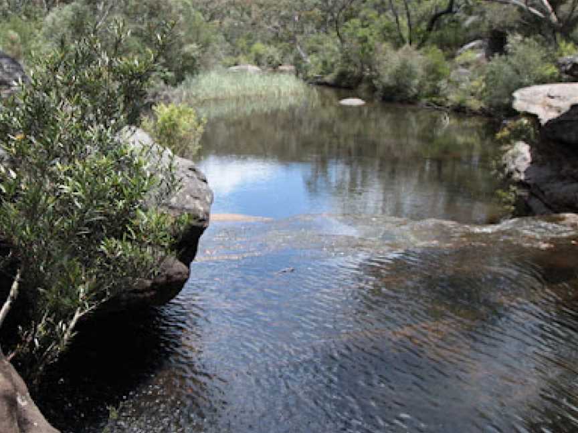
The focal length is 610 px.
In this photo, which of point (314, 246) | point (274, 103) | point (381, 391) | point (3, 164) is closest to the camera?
point (3, 164)

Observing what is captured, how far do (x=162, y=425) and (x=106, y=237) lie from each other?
209 centimetres

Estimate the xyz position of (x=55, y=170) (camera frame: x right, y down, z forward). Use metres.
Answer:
(-2.03, -0.40, 5.27)

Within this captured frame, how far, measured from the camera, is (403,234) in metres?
12.9

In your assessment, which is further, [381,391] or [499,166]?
[499,166]

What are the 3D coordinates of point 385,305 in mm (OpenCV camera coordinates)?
(1466, 1344, 9180)

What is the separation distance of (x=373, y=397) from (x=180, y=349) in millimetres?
2466

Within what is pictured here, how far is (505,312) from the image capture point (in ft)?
29.7

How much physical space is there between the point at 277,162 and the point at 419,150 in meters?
6.26

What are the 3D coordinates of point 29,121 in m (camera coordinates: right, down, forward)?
(-2.37, -0.87, 5.53)

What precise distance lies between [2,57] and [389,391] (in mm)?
6756

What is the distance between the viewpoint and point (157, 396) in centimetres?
650

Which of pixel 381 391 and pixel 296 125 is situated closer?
pixel 381 391

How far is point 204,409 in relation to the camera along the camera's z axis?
638 cm

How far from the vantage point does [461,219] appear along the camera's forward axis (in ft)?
50.6

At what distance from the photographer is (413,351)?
776 centimetres

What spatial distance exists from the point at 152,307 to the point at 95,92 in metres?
3.12

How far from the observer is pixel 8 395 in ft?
13.3

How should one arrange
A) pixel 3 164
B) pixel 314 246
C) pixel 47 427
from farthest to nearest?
1. pixel 314 246
2. pixel 3 164
3. pixel 47 427

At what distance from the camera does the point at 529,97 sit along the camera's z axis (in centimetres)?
1528

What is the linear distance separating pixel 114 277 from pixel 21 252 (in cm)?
82

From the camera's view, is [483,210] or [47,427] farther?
[483,210]

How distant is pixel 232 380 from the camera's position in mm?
6969
